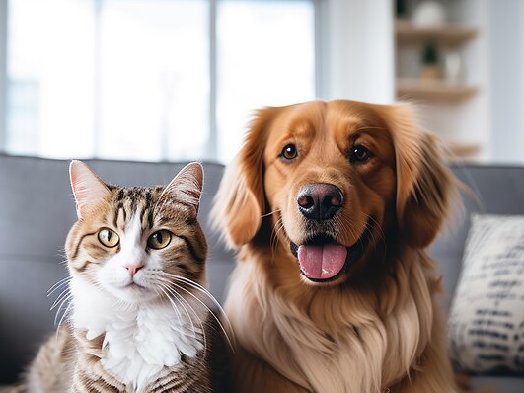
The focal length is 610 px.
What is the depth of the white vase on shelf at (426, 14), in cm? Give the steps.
Opposite edges: (412, 14), (446, 14)
Physical size ~ 27.3 cm
Apparent size = 446 - 412 = 34 px
Distance = focal length * physical size / apparent size = 610 * 27.3 / 34 = 489.8 cm
